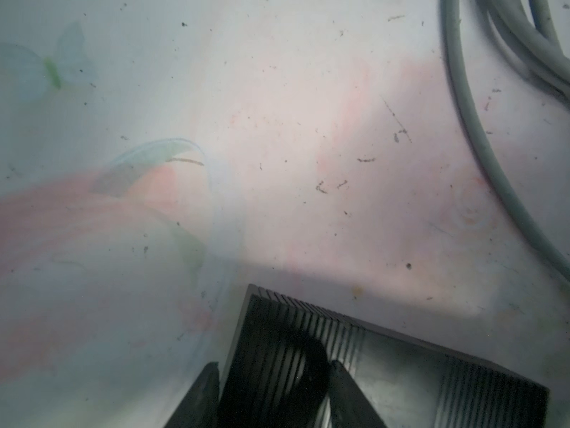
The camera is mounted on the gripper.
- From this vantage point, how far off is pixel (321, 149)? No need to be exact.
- 0.13 m
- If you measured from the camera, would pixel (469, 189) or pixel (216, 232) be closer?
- pixel (216, 232)
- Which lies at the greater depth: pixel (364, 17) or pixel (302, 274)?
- pixel (364, 17)
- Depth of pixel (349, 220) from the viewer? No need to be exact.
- 0.13 m
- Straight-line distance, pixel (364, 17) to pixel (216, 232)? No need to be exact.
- 0.14 m
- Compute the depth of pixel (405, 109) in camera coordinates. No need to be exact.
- 0.15 m
